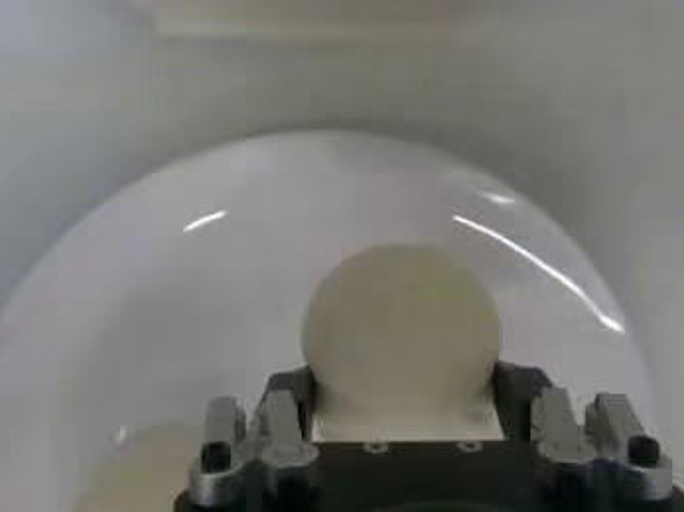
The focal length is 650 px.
1. I want to know how far the surface at <537, 255> is from the camera.
Approximately 31 centimetres.
2. Estimate how far from the lens the surface at <629, 318> is.
Looks like 33 centimetres.
3. Along the viewing direction, how far away is the surface at <176, 195>?
About 28 centimetres.
4. The surface at <383, 38> — depth?
31 centimetres, roughly.
5. How far away from the viewer does the surface at <265, 46> sit?
It's about 31 centimetres away.
6. How far does the surface at <18, 270> lie from the point of view of this shot?
Its depth is about 30 centimetres.
7. what depth is the surface at <83, 418> at
29 centimetres, roughly.
